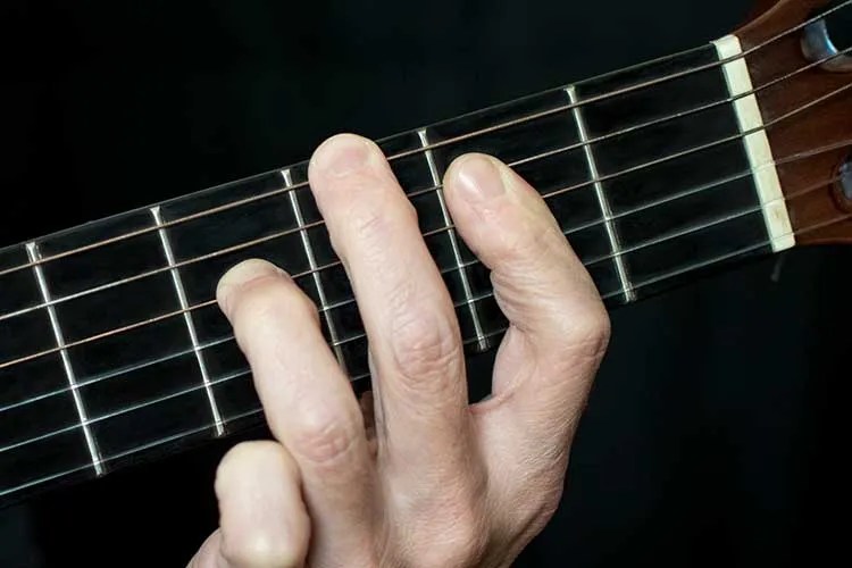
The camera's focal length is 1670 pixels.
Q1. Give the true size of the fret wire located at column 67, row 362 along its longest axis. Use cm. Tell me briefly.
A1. About 5.6 cm.

